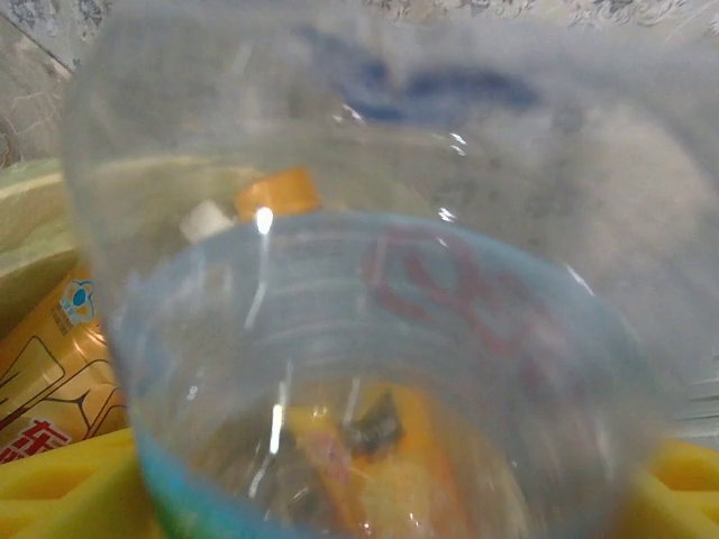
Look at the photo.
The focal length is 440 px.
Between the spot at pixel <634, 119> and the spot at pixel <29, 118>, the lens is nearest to the spot at pixel <634, 119>.
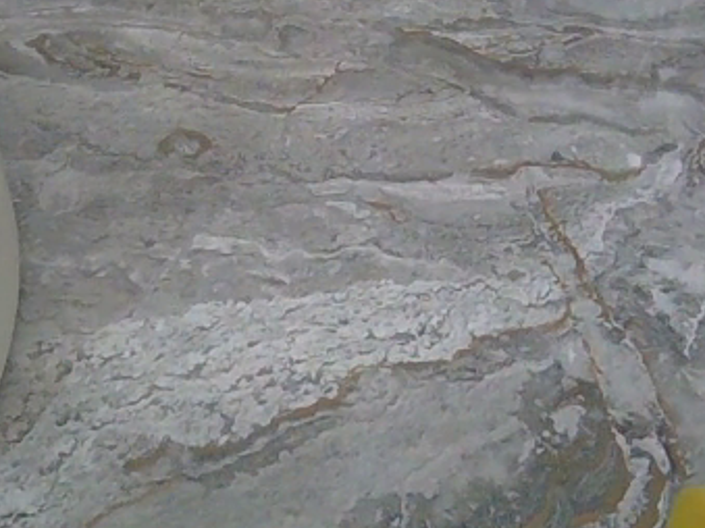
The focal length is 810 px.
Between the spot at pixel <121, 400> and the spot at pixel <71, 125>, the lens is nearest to the spot at pixel <121, 400>.
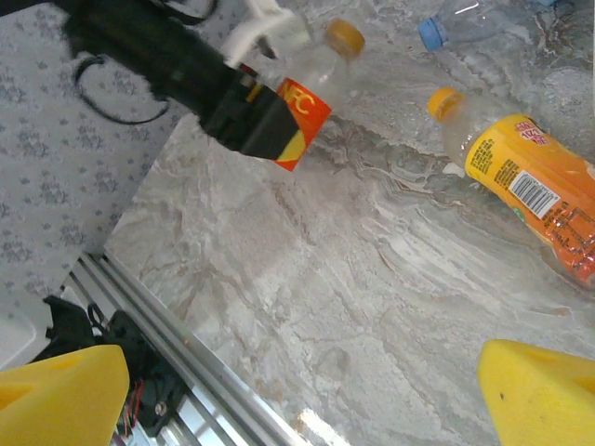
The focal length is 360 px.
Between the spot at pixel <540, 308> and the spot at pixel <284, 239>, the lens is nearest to the spot at pixel <540, 308>.
